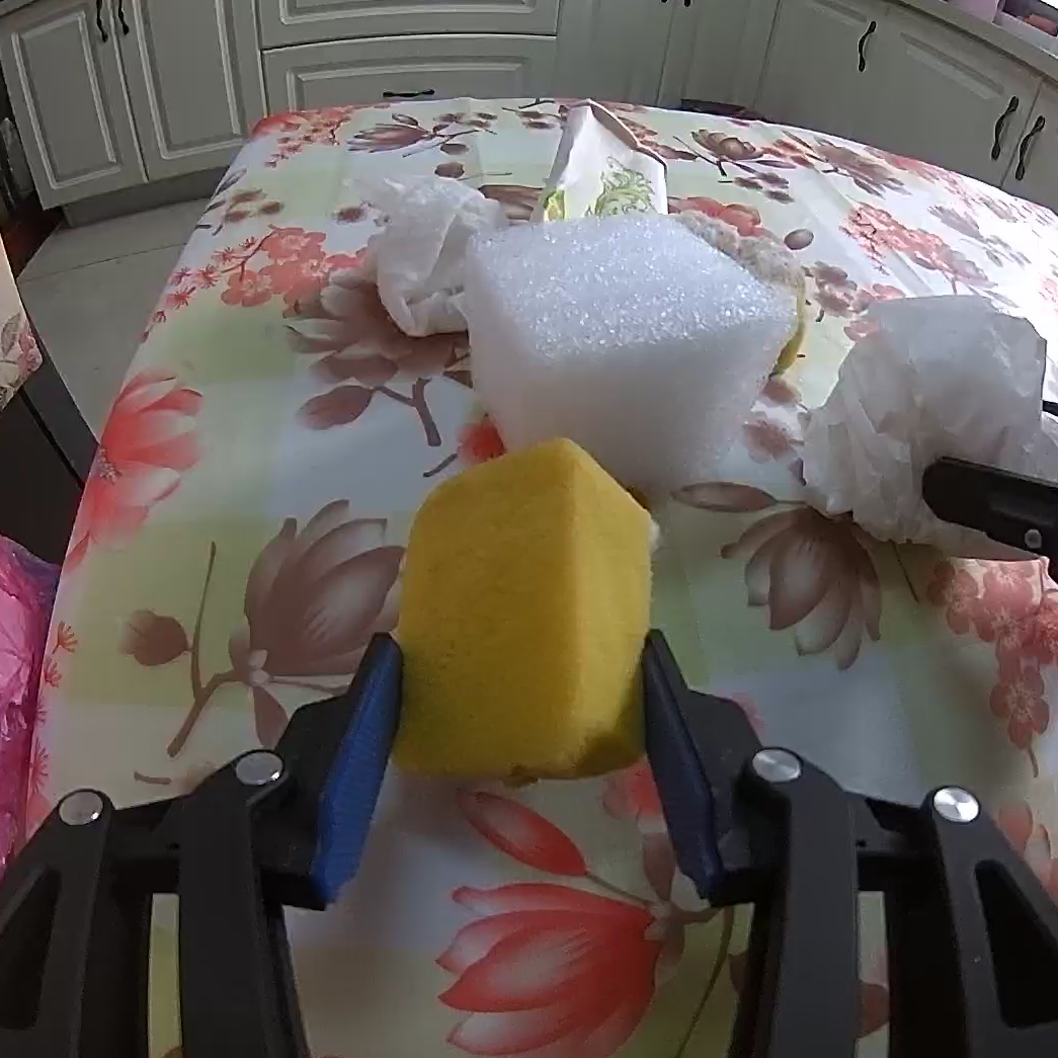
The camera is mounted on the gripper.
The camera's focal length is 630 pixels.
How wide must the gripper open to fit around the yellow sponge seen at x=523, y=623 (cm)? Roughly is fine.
5
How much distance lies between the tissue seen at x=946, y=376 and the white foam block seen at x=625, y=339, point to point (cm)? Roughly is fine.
9
